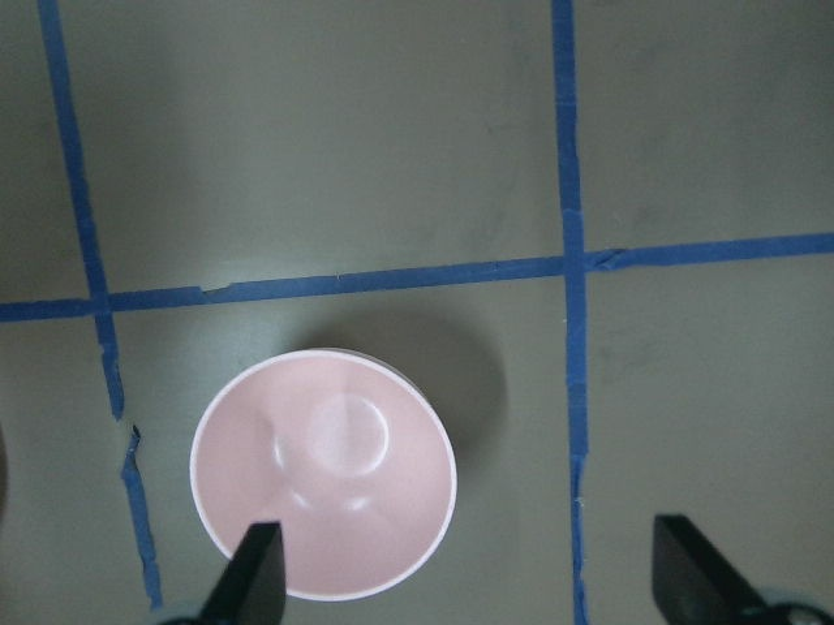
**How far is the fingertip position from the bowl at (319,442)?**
16.8 cm

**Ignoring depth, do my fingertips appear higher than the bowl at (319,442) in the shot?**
no

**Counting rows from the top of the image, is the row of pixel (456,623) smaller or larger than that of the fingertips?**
larger

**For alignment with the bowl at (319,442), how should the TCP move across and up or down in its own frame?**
left: 6.5 cm, down: 2.5 cm

